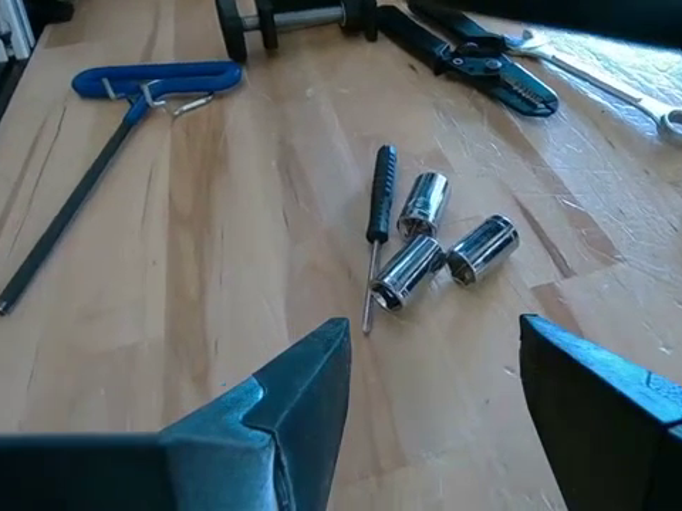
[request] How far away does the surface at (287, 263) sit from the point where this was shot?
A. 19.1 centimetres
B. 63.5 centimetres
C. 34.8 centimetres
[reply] A
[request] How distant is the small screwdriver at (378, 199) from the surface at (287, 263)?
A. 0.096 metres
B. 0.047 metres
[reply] B
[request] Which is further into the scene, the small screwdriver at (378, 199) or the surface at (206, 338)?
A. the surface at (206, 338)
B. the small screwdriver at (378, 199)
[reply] B
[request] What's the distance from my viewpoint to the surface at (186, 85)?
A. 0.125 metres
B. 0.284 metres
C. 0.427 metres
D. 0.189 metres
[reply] B
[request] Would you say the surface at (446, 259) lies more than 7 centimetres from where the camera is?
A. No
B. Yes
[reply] B
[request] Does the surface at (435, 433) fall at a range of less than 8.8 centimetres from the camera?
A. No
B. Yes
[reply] A
